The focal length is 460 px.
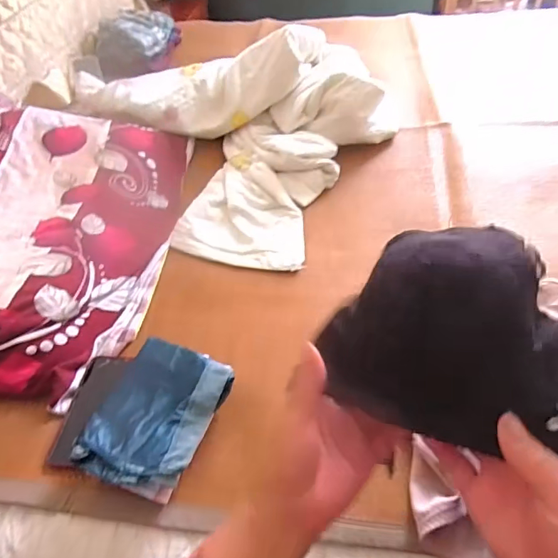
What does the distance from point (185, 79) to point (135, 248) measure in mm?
461

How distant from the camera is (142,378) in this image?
23.80 inches

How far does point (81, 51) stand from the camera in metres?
1.237

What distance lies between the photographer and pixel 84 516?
532 millimetres

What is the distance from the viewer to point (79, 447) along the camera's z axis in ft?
1.749

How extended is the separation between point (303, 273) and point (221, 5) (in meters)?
1.792

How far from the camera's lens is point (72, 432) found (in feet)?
1.964

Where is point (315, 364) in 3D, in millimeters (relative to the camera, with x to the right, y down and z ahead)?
(24, 56, 303)

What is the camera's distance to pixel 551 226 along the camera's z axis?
2.581ft

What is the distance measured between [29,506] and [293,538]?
0.409 meters

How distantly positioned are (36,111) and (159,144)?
0.807 feet

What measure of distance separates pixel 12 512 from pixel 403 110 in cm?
101.4

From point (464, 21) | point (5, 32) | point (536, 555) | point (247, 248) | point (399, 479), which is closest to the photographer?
point (536, 555)

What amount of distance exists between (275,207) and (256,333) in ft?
0.888

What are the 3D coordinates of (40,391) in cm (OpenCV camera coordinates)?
(-32.6, 15.4, 63.2)

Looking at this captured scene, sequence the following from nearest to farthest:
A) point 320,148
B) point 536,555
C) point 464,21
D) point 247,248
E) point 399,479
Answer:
point 536,555 < point 399,479 < point 247,248 < point 320,148 < point 464,21

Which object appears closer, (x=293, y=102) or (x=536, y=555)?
(x=536, y=555)

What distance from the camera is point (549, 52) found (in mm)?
1466

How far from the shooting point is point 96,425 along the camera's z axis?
22.13 inches

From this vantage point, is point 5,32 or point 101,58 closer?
point 5,32

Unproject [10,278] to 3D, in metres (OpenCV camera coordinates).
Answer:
(-0.398, -0.001, 0.685)

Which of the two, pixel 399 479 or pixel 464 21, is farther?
pixel 464 21

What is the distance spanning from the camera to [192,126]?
0.994m
